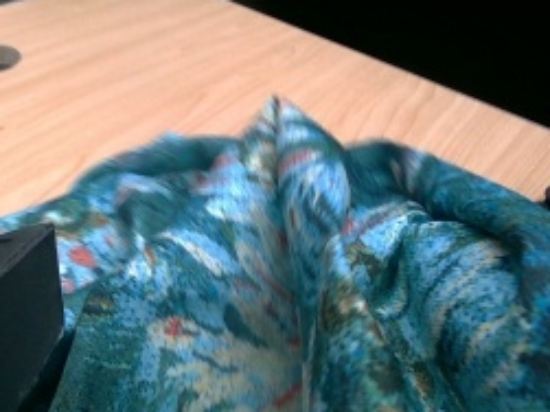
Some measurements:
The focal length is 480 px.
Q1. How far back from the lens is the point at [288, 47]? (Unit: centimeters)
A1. 44.3 centimeters.

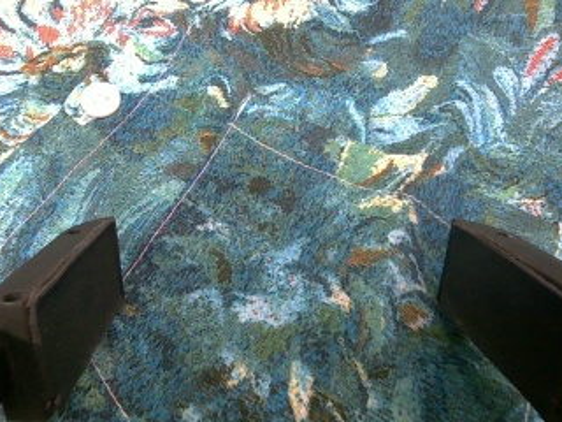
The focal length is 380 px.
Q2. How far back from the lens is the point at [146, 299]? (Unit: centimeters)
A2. 9.8 centimeters.

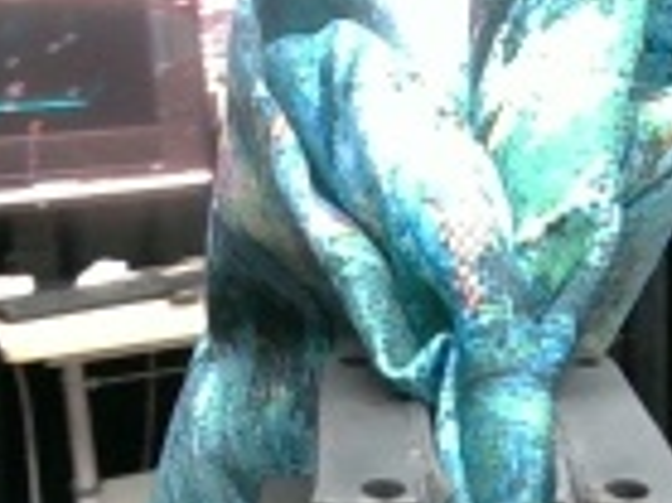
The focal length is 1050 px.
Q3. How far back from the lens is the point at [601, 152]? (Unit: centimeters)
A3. 10.5 centimeters.

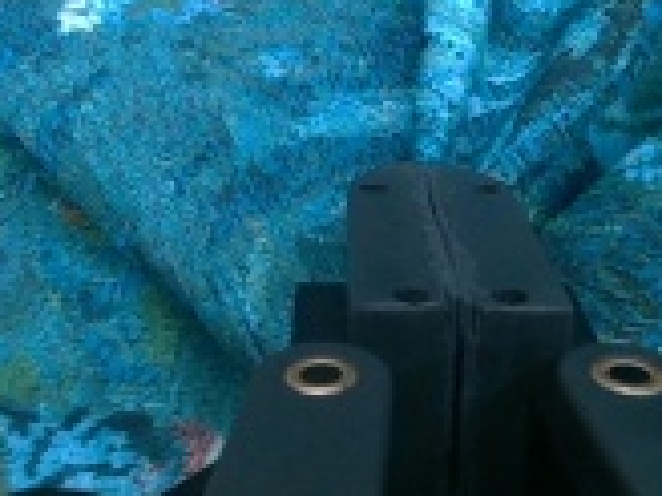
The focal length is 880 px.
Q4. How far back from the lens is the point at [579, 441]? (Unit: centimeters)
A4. 6.7 centimeters.

